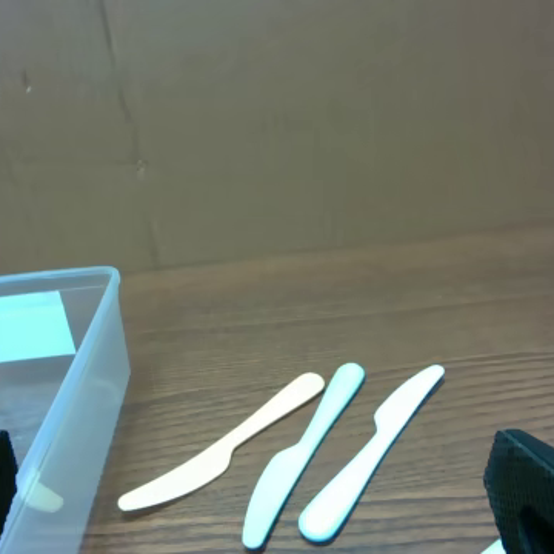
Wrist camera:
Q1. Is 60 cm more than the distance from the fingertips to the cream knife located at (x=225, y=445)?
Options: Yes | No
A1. Yes

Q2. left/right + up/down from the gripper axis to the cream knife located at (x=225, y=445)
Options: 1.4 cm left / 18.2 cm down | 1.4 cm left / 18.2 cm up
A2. 1.4 cm left / 18.2 cm down

